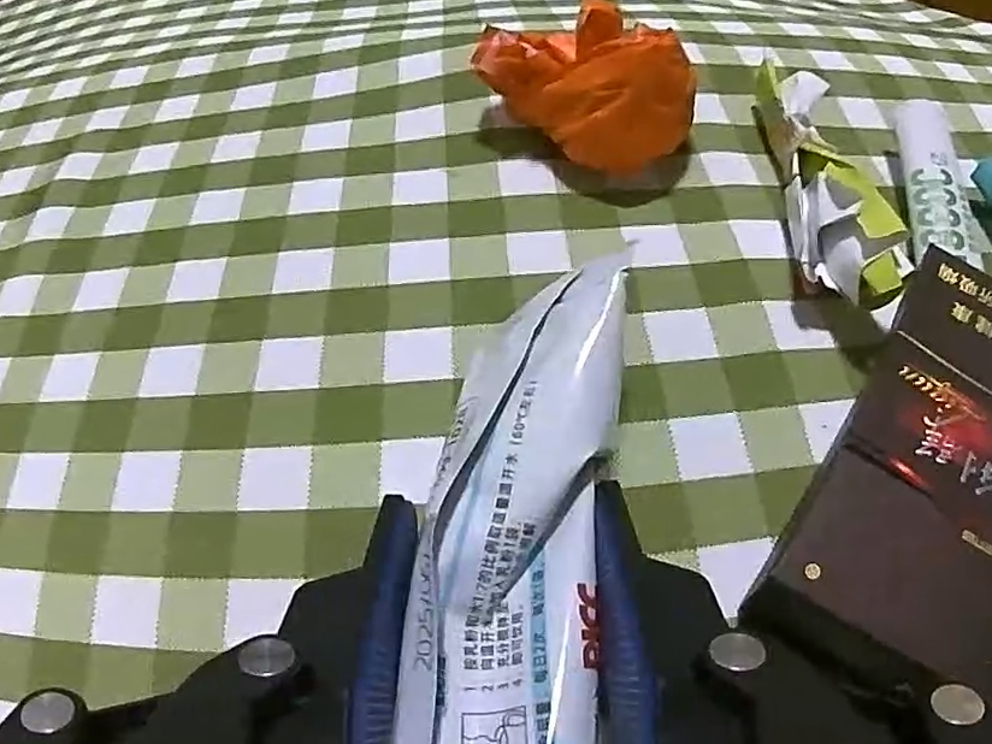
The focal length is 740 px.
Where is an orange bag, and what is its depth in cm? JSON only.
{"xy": [610, 90], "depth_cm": 17.3}
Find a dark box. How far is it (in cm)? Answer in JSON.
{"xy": [932, 553], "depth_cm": 9.9}
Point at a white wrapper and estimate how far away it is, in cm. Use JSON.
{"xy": [497, 645], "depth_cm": 9.8}
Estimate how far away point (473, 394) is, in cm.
12.4
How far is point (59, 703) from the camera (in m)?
0.064
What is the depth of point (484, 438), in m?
0.113
